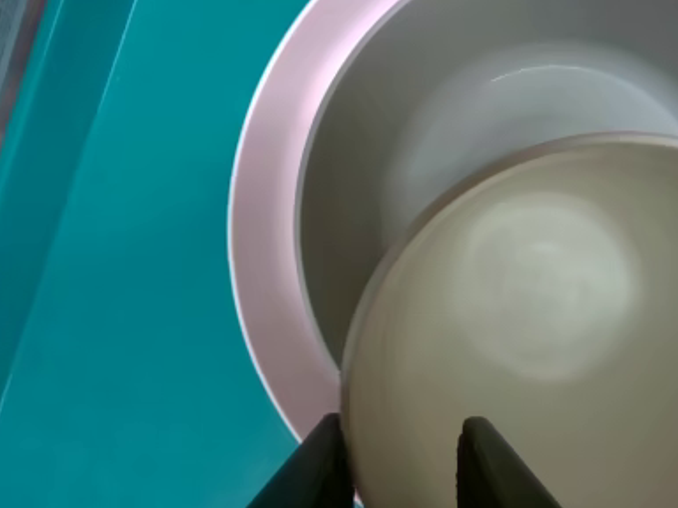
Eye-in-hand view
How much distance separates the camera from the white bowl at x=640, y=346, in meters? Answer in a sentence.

Relative to the camera, the white bowl at x=640, y=346 sits at a depth of 0.135 m.

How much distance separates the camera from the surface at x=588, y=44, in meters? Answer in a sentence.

Relative to the camera, the surface at x=588, y=44 sits at a depth of 0.148 m.

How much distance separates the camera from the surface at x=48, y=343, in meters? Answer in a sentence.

Relative to the camera, the surface at x=48, y=343 sits at a depth of 0.203 m.

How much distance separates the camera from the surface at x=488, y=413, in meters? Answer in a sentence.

Relative to the camera, the surface at x=488, y=413 sits at a depth of 0.141 m.

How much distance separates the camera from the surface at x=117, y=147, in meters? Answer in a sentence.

Relative to the camera, the surface at x=117, y=147 sits at a depth of 0.189 m.

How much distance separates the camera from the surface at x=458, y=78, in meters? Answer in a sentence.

Relative to the camera, the surface at x=458, y=78 sits at a depth of 0.157 m.

